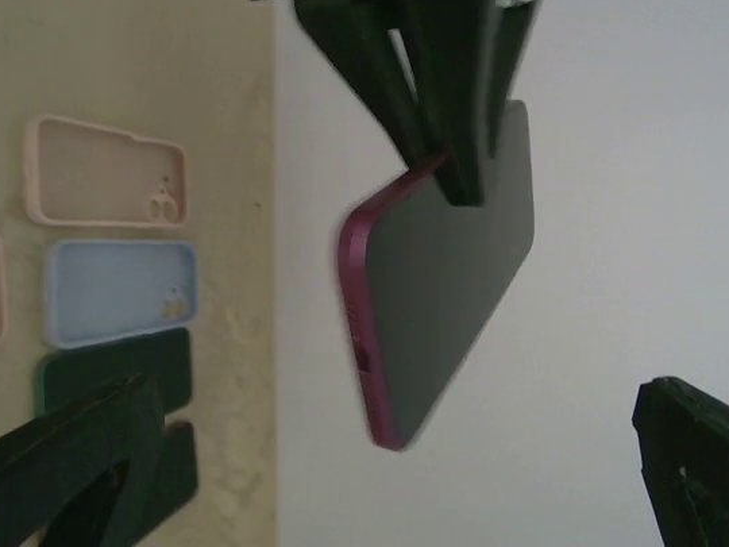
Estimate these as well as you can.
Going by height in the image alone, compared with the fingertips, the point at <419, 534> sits lower.
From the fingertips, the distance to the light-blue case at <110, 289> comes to 378 mm.
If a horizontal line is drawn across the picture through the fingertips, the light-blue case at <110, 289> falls above it.
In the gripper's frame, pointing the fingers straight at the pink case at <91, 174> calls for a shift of 232 mm left and 71 mm down.
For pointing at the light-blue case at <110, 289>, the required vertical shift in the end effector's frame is down.
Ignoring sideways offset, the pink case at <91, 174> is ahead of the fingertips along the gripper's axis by 295 mm.
